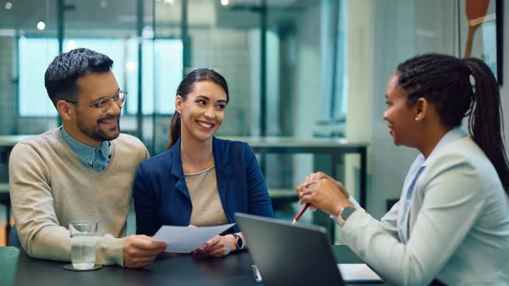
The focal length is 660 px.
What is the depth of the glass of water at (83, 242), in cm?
167.3
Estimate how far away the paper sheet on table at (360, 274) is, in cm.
158.4
